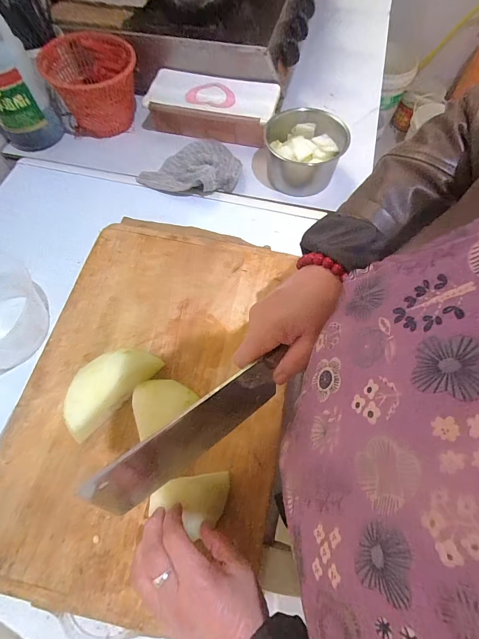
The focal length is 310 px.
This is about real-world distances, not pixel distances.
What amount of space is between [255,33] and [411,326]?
1149 mm

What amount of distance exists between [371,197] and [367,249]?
0.051 m

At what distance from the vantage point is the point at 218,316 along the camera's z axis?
45.7 cm

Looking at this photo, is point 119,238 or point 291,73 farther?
point 291,73

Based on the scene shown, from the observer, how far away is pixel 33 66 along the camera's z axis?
616mm

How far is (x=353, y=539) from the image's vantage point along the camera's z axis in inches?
5.92

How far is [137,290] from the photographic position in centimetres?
47.7

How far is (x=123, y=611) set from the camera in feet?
1.038

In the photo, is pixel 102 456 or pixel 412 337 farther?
pixel 102 456

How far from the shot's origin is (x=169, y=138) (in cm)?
73.2

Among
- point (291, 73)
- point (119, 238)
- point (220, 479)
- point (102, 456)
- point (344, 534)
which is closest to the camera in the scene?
point (344, 534)

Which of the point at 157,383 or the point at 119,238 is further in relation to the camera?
the point at 119,238

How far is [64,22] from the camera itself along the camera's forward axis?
2.282 ft

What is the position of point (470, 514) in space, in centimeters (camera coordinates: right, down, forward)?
(8.1, 6.8, 10.9)

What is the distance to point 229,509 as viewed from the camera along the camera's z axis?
35.0 cm

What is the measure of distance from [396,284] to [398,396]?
6.2cm

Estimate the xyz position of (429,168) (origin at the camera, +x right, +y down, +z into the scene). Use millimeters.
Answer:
(165, -131, 271)

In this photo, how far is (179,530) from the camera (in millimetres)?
266

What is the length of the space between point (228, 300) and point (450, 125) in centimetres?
31.3

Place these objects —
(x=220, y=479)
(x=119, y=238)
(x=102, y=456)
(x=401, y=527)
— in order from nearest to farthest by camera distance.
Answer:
(x=401, y=527), (x=220, y=479), (x=102, y=456), (x=119, y=238)

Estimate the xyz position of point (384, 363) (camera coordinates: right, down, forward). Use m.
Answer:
(0.078, 0.024, 0.167)

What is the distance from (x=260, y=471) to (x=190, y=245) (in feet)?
1.136

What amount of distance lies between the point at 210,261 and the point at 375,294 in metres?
0.342
